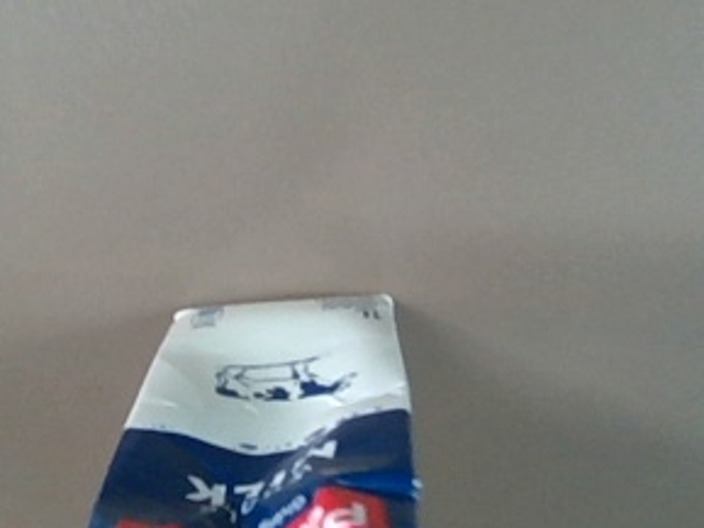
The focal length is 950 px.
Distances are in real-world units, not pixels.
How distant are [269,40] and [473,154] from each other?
0.250ft

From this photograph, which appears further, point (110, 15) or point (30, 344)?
point (30, 344)

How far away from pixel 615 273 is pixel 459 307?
0.172ft

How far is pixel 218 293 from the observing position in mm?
325

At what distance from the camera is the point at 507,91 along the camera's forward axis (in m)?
0.311

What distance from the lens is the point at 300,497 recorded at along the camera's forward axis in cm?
18.2

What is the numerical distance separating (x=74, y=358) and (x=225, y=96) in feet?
0.352

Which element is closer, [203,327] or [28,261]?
[203,327]

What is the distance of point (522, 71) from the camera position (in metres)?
0.310

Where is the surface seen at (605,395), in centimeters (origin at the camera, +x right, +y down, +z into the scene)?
(8.6, 4.6, 33.1)

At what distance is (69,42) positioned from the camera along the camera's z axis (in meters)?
0.307

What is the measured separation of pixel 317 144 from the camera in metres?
0.314

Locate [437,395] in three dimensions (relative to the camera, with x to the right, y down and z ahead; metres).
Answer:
(0.029, 0.046, 0.332)

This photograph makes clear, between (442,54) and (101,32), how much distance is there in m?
0.111

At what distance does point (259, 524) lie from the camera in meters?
0.180

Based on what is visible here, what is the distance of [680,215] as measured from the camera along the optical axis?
31.9cm

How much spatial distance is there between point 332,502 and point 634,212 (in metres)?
0.184

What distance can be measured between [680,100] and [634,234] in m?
0.044

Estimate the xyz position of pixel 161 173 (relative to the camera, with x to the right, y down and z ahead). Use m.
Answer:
(-0.064, -0.030, 0.316)

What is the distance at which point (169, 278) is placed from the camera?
1.061 ft
